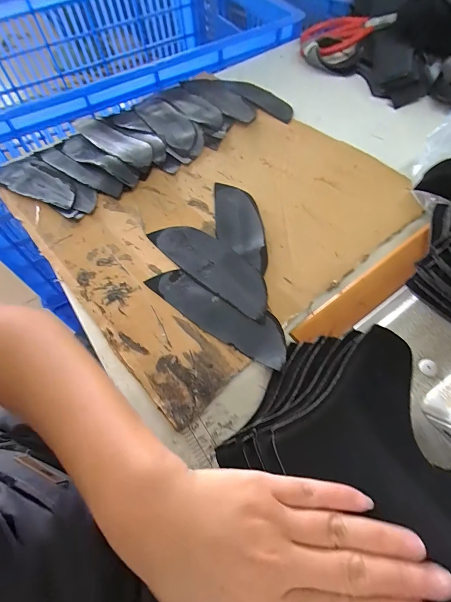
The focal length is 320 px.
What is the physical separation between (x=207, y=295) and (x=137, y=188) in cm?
16.8

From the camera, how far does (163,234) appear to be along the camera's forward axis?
346mm

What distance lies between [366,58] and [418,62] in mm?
70

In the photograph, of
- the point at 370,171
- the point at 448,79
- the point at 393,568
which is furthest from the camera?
the point at 448,79

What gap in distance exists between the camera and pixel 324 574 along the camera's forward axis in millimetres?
163

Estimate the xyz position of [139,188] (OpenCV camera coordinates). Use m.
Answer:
(-0.101, -0.132, 0.380)

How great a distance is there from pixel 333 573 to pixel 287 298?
0.646ft

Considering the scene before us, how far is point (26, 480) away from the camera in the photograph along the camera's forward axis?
321 mm

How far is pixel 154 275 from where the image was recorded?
32.3 centimetres

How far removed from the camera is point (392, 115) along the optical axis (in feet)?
1.456

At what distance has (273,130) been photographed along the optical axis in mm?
424

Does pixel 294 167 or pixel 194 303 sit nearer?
pixel 194 303

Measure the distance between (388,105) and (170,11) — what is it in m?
0.701

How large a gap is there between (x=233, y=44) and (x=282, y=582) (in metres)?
0.650

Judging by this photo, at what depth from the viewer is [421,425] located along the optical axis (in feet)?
0.727

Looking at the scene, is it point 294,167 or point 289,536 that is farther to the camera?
point 294,167

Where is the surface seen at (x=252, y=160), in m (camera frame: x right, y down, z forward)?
(0.033, -0.171, 0.394)

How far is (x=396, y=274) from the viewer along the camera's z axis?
28.9 centimetres

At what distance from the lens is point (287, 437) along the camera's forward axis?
8.26 inches

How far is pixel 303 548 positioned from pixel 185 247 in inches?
10.23

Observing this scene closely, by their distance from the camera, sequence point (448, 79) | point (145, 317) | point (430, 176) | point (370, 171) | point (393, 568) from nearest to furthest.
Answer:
point (393, 568) < point (145, 317) < point (430, 176) < point (370, 171) < point (448, 79)

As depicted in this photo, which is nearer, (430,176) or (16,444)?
(430,176)

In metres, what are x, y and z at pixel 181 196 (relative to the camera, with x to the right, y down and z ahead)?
(-0.051, -0.121, 0.375)
